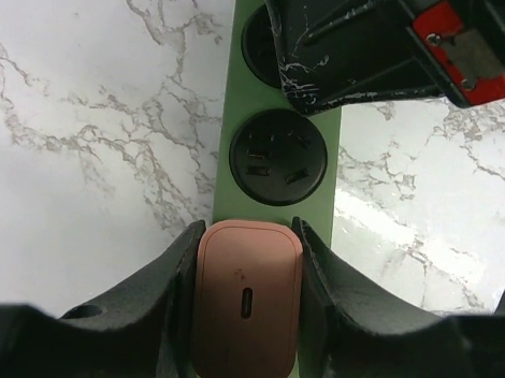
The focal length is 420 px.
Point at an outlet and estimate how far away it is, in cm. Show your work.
Pixel: (277, 151)
Edges: (244, 123), (313, 192)
Span in the image = √((313 - 244)² + (192 - 123)²) = 98 px
Real span ≈ 3.5 cm
Distance = focal length · real span / span in the image = 420 · 3.5 / 98 = 15.0 cm
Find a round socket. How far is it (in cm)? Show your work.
Pixel: (259, 49)
Edges: (252, 15), (264, 81)
Span in the image = √((264 - 252)² + (81 - 15)²) = 67 px
Real span ≈ 2.6 cm
Distance = focal length · real span / span in the image = 420 · 2.6 / 67 = 16.3 cm
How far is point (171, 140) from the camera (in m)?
0.187
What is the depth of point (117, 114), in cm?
18.8
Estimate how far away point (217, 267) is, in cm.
11.0
